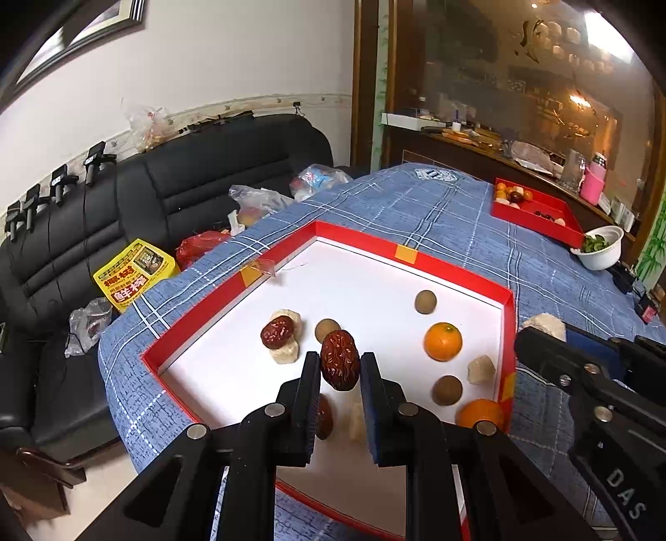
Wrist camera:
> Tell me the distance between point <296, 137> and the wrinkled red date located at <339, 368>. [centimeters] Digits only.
127.3
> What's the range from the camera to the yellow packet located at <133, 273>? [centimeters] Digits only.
60.8
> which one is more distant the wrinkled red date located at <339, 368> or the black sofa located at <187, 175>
black sofa
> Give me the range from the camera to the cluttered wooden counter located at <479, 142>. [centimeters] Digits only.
76.7
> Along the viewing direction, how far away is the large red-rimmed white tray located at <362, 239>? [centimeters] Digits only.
30.8
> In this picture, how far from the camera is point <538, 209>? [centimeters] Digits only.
49.8
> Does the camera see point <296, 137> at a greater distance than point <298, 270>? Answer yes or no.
Yes.
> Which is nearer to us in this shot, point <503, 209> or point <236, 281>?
point <236, 281>
